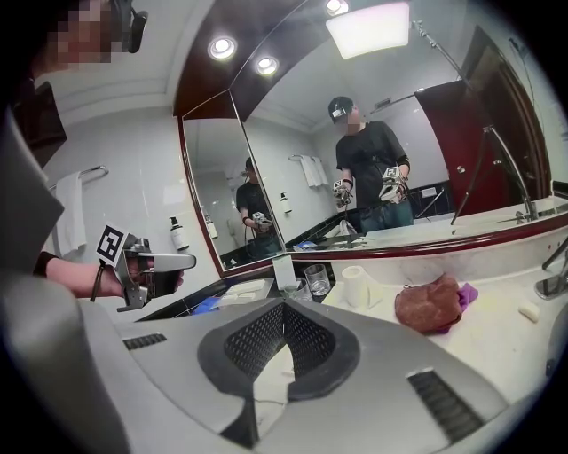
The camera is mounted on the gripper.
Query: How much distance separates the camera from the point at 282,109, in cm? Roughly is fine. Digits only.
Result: 114
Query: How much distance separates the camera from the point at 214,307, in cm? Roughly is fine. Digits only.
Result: 50
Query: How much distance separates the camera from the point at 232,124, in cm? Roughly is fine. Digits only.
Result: 86
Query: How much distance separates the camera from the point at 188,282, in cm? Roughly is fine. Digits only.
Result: 56
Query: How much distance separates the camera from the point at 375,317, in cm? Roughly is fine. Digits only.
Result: 26
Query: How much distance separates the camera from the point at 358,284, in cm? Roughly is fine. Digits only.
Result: 31
